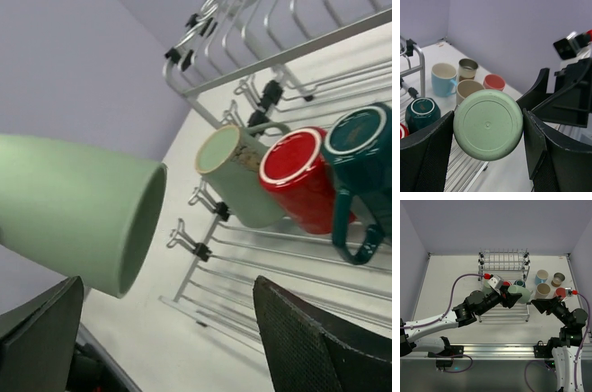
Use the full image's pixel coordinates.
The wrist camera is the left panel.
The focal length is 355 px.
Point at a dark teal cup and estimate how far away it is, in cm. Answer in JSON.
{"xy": [379, 171], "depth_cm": 25.5}
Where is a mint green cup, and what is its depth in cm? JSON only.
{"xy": [55, 206], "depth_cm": 16.3}
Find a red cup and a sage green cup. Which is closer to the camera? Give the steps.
Red cup: at (303, 180), depth ≈ 33.1 cm
Sage green cup: at (235, 180), depth ≈ 41.7 cm
Depths: 33.1 < 41.7
Answer: red cup
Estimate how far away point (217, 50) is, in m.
0.372
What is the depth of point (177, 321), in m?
0.565
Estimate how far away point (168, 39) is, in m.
0.939
